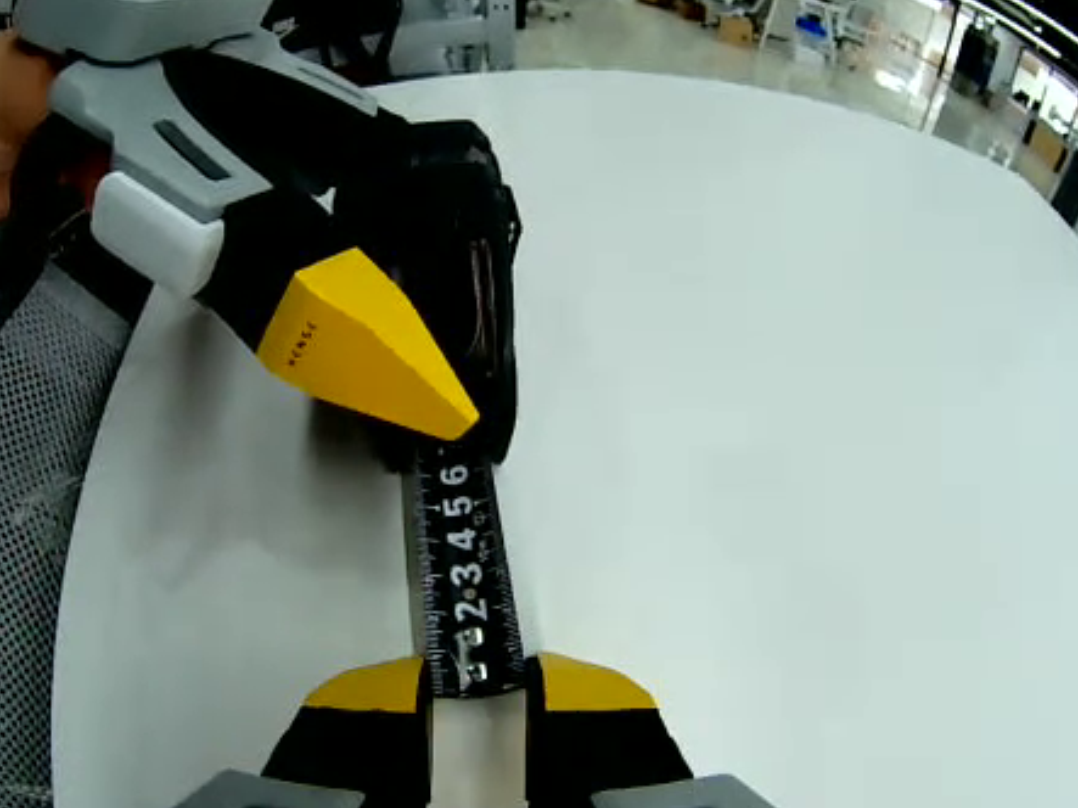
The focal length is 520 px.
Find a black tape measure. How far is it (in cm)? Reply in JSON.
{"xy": [470, 646], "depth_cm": 10.9}
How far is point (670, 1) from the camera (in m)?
3.241
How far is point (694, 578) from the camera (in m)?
0.138
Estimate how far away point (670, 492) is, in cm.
15.5
